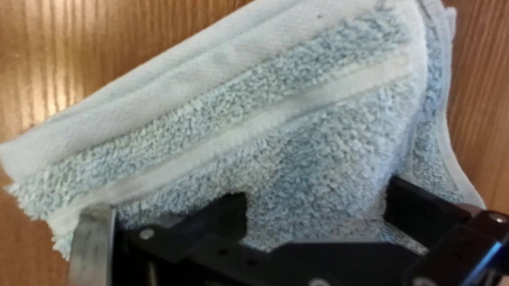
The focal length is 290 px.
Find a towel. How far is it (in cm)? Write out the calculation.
Location: (302, 159)
Edges: (28, 131), (446, 123)
Size in pixels = sqrt((446 - 28)^2 + (131 - 123)^2) = 418 px
Real size ≈ 17.3 cm
Distance = focal length * real size / size in pixels = 290 * 17.3 / 418 = 12.0 cm
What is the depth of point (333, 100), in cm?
11.8
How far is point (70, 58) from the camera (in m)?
0.109
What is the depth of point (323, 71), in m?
0.116
